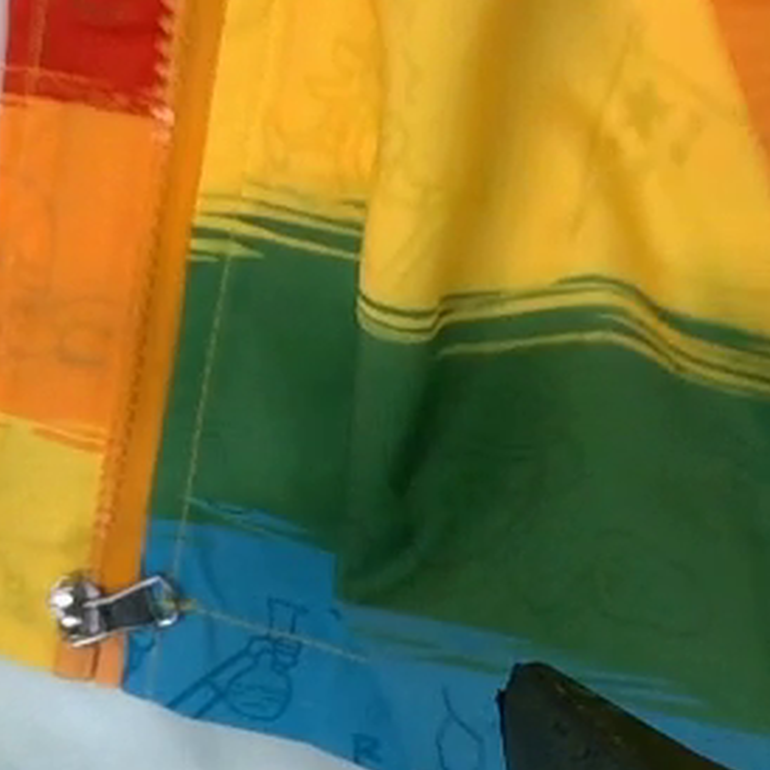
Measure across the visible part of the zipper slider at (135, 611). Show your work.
Physical span ~ 2.6 cm
Edge pixels: (51, 611), (184, 611)
Span in pixels = 184 - 51 = 133 px
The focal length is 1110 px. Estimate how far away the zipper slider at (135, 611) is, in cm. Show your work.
Depth = focal length * physical span / span in pixels = 1110 * 2.6 / 133 = 21.7 cm
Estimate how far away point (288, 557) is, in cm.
20.0
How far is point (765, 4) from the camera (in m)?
0.156
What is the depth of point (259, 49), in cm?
17.3
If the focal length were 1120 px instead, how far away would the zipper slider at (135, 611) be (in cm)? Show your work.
Depth = focal length * physical span / span in pixels = 1120 * 2.6 / 133 = 21.9 cm
